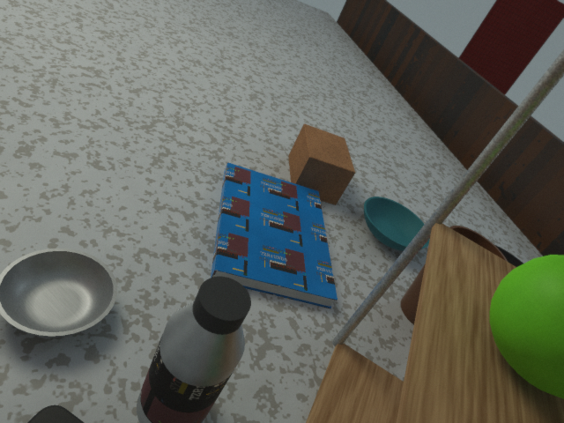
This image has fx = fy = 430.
Can you see whether the bowl seen at (391, 222) or the book seen at (273, 238) is farther from the camera?
bowl

am i right that the bottle seen at (196, 354) is further from camera than the box seen at (321, 163)
No

Quick one: depth of pixel (295, 171) in metres? Digits only.
0.591

In this picture, how far from the camera is pixel (136, 382) in metres? Digits only.
0.309

